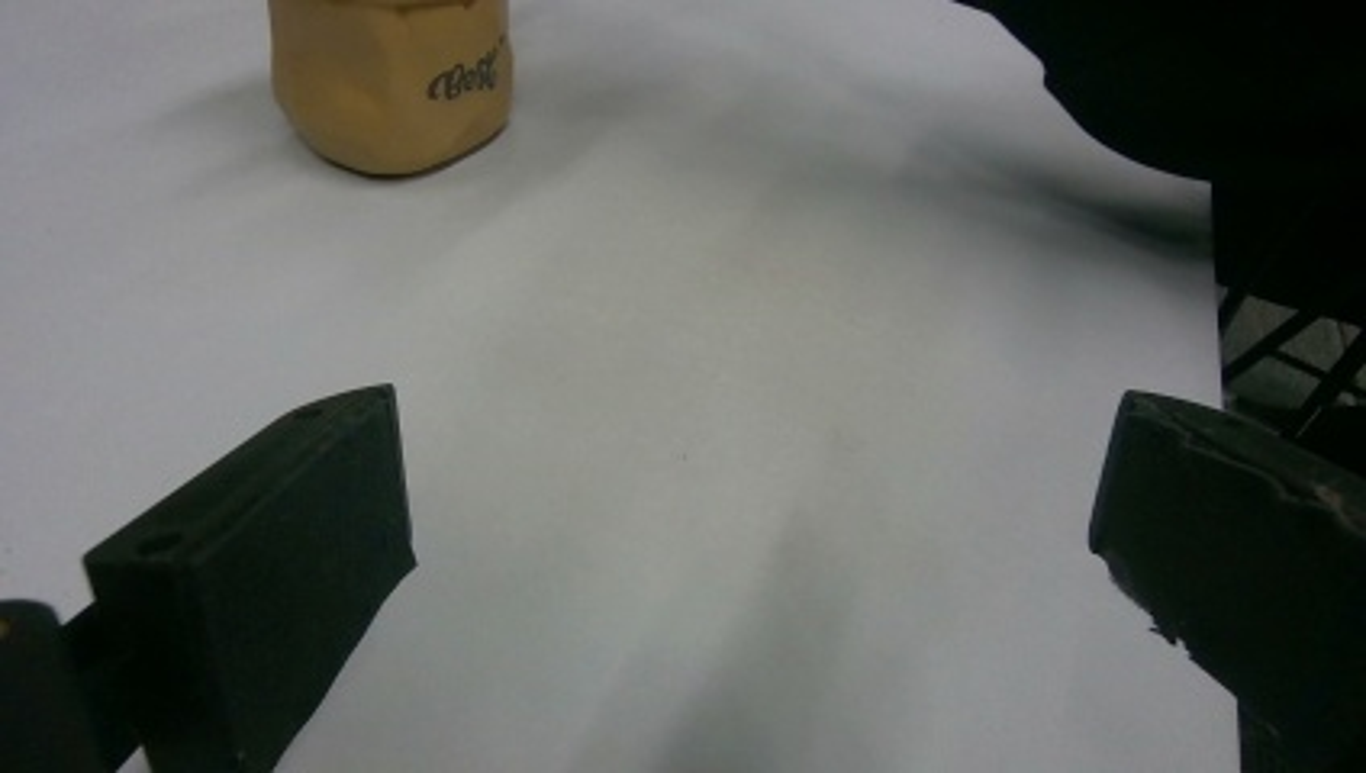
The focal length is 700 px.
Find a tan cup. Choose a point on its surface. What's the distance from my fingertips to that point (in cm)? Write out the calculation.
Where the fingertips would meet: pixel (742, 434), depth: about 11.4 cm
Tan cup: pixel (388, 82), depth: about 22.4 cm
Forward = object depth - fingertip depth = 22.4 - 11.4 = 11.0 cm
Right of the fingertips: about -10.4 cm
Down from the fingertips: about -10.6 cm
Total distance = sqrt(forward^2 + right^2 + down^2) = sqrt(11.0^2 + (-10.4)^2 + (-10.6)^2) = 18.5 cm
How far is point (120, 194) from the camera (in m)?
0.224
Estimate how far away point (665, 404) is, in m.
0.203
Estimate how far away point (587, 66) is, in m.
0.332
